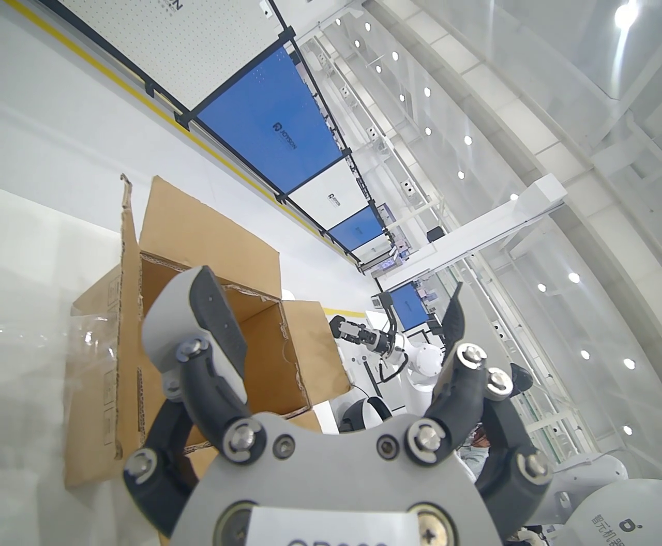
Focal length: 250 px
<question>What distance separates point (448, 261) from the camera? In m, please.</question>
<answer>6.8 m</answer>
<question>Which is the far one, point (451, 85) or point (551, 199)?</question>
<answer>Point (451, 85)</answer>
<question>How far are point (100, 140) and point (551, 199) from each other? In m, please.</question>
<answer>7.6 m</answer>
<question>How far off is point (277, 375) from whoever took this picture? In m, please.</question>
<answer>0.5 m</answer>
